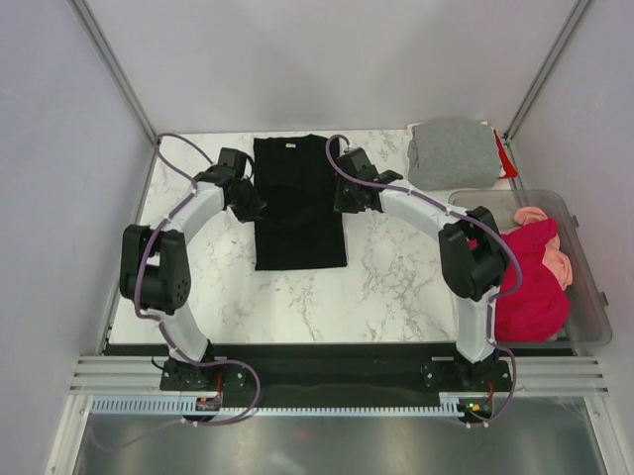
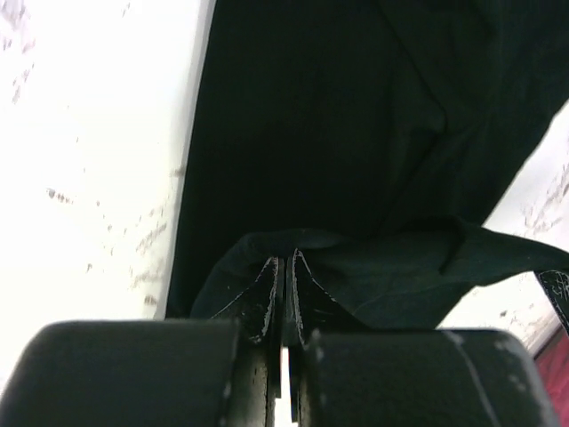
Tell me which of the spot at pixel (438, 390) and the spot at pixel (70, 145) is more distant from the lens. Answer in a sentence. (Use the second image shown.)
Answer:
As for the spot at pixel (438, 390) and the spot at pixel (70, 145), the farther away is the spot at pixel (70, 145).
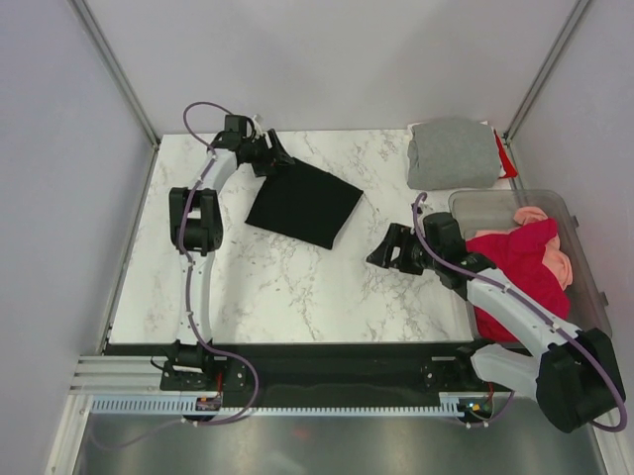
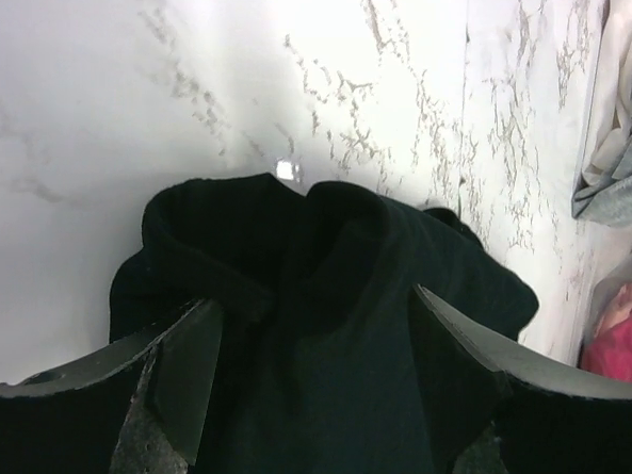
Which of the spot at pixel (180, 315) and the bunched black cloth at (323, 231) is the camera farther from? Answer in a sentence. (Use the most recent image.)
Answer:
Comparing the bunched black cloth at (323, 231) and the spot at pixel (180, 315), the more distant object is the bunched black cloth at (323, 231).
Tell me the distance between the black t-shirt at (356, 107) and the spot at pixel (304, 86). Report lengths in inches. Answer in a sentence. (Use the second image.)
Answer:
The straight-line distance between the black t-shirt at (356, 107) and the spot at pixel (304, 86) is 1.4 inches.
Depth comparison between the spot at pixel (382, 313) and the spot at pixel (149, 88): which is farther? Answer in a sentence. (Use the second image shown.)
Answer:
Ranking the spot at pixel (382, 313) and the spot at pixel (149, 88) by depth, the farther comes out as the spot at pixel (382, 313).
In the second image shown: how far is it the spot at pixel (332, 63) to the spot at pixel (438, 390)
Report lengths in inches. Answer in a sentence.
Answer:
The estimated distance from the spot at pixel (438, 390) to the spot at pixel (332, 63) is 7.3 inches.
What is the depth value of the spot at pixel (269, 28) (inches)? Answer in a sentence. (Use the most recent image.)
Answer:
The spot at pixel (269, 28) lies at roughly 6.2 inches from the camera.
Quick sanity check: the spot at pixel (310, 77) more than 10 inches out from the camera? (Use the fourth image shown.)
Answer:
no
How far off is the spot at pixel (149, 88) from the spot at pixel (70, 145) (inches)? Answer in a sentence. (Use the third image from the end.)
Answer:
The spot at pixel (149, 88) lies at a distance from the spot at pixel (70, 145) of about 1.9 inches.
